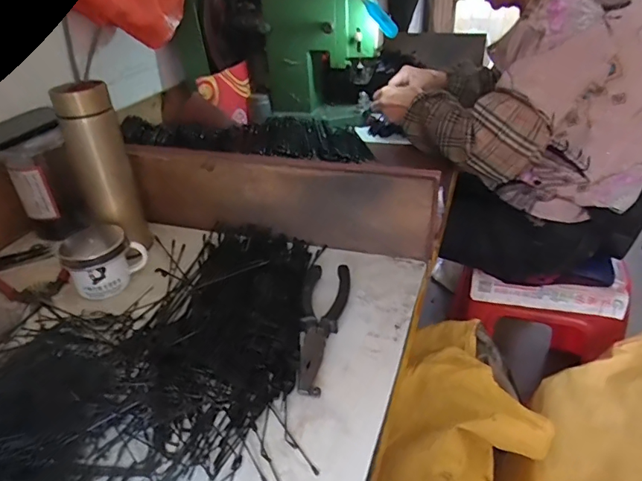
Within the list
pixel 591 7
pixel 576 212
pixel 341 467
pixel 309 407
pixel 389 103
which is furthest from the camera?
pixel 389 103

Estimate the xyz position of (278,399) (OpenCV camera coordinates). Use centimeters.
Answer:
(-3.7, 14.1, 42.1)

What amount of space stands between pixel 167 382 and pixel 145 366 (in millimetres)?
33

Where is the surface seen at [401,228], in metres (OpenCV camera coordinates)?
(0.100, -0.014, 0.589)

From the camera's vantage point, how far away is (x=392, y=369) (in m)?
0.46

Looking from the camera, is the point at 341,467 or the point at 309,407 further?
the point at 309,407

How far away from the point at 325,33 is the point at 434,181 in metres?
0.53

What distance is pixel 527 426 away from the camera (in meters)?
0.70

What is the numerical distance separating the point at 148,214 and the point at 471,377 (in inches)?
21.90

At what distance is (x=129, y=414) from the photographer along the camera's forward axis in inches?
16.25

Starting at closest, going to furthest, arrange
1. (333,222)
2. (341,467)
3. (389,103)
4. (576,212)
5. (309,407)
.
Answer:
1. (341,467)
2. (309,407)
3. (333,222)
4. (576,212)
5. (389,103)

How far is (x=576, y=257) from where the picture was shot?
899 millimetres

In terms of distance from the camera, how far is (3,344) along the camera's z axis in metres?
0.51

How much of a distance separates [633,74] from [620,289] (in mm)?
403

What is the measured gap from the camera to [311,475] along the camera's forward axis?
367mm

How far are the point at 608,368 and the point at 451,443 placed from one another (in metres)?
0.40

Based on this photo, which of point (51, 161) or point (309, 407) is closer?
point (309, 407)

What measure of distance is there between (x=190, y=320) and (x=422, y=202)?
11.64 inches

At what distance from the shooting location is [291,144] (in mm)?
889

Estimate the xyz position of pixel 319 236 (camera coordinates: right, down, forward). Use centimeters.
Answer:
(-0.1, -0.5, 63.0)

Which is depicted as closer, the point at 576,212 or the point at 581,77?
the point at 581,77

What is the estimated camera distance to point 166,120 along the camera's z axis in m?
0.96

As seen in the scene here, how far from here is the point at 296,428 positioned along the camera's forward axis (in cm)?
40.2
